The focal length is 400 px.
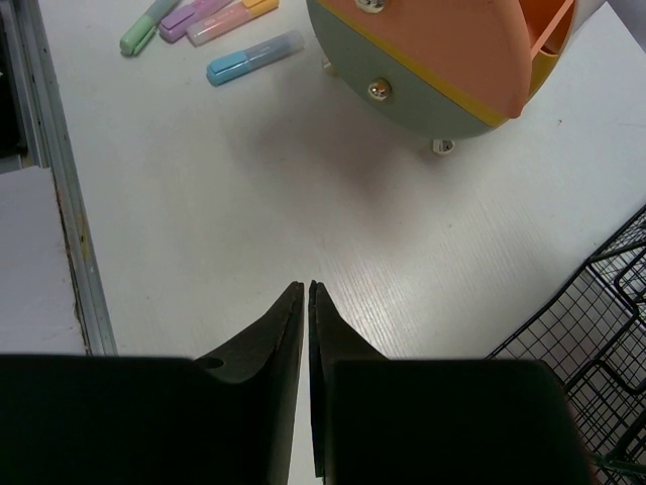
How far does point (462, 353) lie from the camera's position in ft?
1.214

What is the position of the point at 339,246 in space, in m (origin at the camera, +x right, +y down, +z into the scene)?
(0.016, -0.002, 0.394)

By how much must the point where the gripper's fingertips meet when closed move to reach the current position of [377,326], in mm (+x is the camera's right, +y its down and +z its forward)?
(57, 57, 222)

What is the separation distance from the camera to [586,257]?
0.411m

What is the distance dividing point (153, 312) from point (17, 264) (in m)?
0.135

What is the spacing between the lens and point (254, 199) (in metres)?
0.403

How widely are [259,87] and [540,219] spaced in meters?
0.341

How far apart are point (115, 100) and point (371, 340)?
14.61 inches

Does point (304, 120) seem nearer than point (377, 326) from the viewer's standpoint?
No

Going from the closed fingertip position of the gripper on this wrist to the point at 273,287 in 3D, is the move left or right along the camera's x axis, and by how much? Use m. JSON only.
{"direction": "left", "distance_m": 0.041}

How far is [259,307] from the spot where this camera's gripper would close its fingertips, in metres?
0.230

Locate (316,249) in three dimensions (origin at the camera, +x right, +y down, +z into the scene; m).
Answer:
(-0.007, 0.001, 0.391)

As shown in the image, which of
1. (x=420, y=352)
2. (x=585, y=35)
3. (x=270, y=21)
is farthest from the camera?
(x=585, y=35)

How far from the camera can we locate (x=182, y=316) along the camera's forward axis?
14.24 inches

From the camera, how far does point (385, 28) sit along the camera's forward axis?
0.245 m

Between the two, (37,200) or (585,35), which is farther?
(585,35)

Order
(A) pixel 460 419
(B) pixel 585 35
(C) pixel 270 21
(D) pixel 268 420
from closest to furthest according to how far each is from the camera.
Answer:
(A) pixel 460 419 → (D) pixel 268 420 → (C) pixel 270 21 → (B) pixel 585 35

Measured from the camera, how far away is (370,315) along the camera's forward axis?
37.5 cm

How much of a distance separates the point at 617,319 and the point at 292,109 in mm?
400

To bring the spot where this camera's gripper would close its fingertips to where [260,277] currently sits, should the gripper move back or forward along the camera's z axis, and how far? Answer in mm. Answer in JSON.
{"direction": "forward", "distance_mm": 229}

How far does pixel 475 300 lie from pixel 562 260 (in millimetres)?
108

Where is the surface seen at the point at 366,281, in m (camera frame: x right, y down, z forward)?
(0.042, 0.032, 0.385)

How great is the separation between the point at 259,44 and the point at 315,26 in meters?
0.087

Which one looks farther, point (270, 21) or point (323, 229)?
point (270, 21)

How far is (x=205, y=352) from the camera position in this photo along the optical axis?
13.92 inches

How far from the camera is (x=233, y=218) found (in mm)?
395

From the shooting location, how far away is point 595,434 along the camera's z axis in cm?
35.3
